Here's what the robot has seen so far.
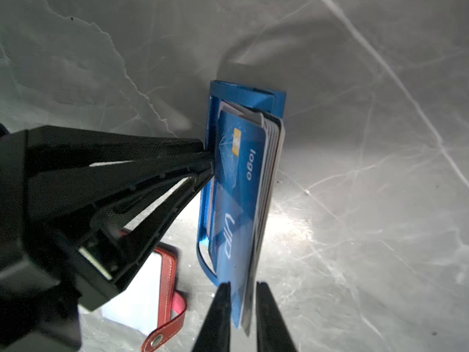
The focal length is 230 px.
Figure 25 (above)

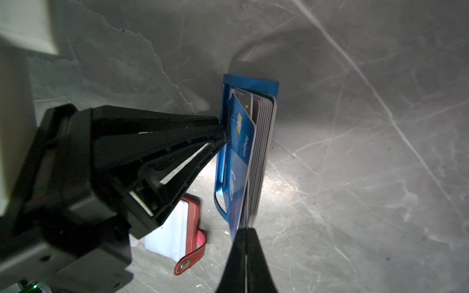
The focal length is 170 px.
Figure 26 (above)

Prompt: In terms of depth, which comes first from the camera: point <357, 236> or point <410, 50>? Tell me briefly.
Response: point <410, 50>

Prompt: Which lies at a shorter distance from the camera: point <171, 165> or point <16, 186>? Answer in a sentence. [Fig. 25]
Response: Point <16, 186> is nearer the lens.

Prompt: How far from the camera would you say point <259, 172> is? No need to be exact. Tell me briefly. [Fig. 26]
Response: 9 cm, roughly.

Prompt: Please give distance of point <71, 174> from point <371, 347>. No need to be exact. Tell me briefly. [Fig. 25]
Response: About 22 cm apart.

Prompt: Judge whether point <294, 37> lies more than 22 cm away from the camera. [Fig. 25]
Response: No.

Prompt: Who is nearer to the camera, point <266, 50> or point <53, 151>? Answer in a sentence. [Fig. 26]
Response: Point <53, 151> is closest.

